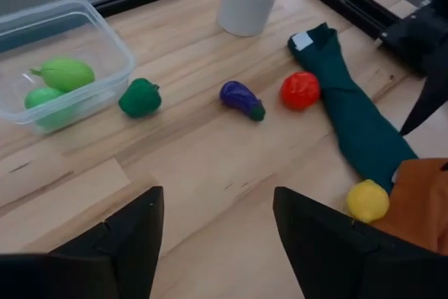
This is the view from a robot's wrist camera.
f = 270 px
the yellow lemon near (x=367, y=198) forward separation from the gripper tips along the tool axis ... 19 centimetres
the light green fruit near (x=67, y=74) forward separation from the gripper tips along the tool axis ... 27 centimetres
the white pot near (x=242, y=13) forward separation from the gripper tips along the tool axis ... 42 centimetres
hand lateral shift for the yellow lemon near (x=367, y=198) ... right by 19 centimetres
the white pot near (x=242, y=13) offset from gripper (L/R) ... right by 7 centimetres
TCP lateral offset to the light green fruit near (x=67, y=74) ... left by 18 centimetres
Cam-frame end effector up/down to face the white pot near (x=242, y=13) ... up
